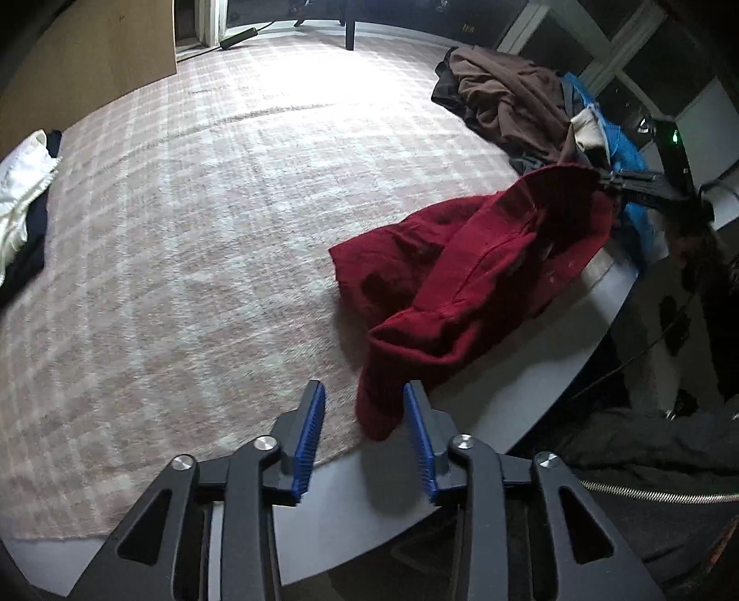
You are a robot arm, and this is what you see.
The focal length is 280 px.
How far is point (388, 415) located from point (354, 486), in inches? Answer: 2.2 inches.
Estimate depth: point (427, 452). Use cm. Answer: 7.5 centimeters.
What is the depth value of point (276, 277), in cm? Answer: 19.4 centimeters.
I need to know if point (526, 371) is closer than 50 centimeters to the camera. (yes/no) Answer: Yes.
